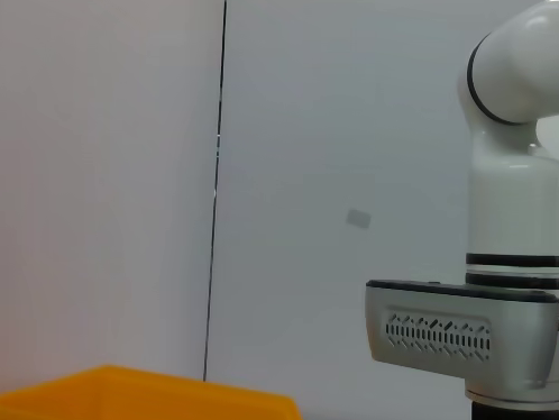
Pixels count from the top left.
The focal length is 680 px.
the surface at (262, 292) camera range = 886 mm
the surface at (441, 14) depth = 827 mm
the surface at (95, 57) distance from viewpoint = 654 mm
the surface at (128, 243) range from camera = 722 mm
